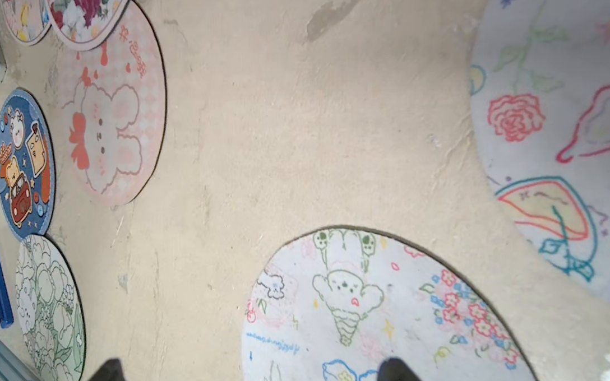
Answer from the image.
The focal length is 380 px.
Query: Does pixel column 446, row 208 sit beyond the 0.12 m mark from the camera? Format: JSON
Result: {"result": true}
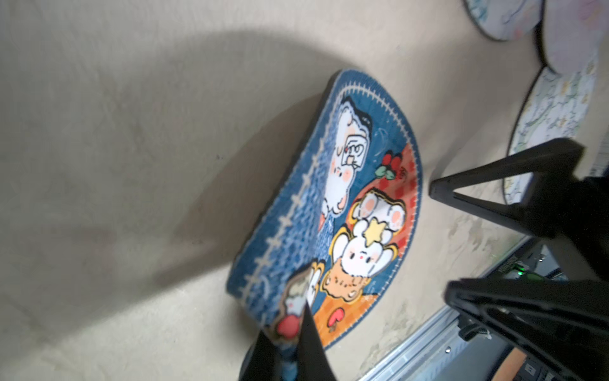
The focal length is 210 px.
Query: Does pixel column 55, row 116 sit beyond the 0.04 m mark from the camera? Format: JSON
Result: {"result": true}
